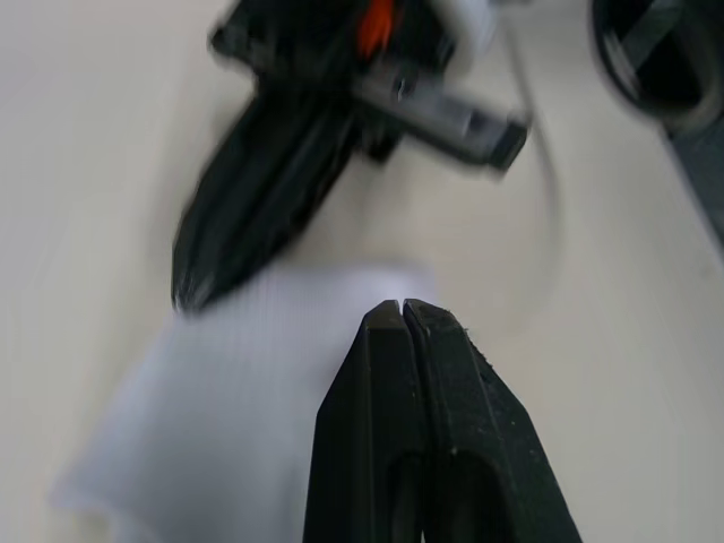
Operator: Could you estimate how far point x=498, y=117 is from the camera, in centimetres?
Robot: approx. 10.7 centimetres
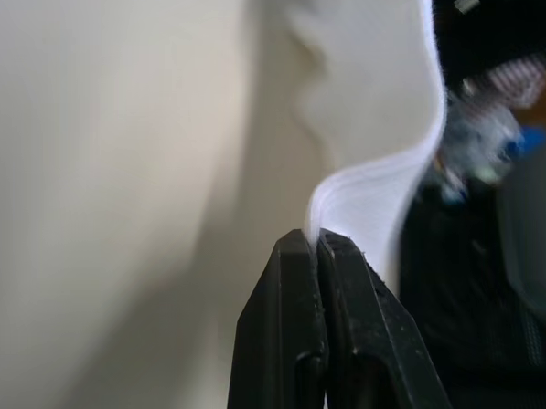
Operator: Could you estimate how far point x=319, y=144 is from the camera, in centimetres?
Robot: approx. 16.8 centimetres
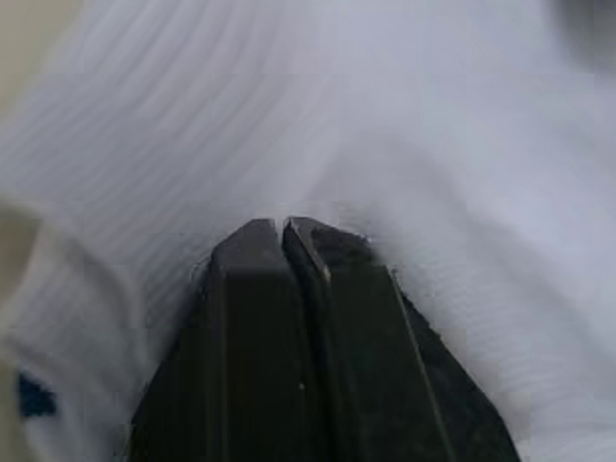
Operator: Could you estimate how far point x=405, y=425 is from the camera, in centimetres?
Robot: approx. 6.3 centimetres
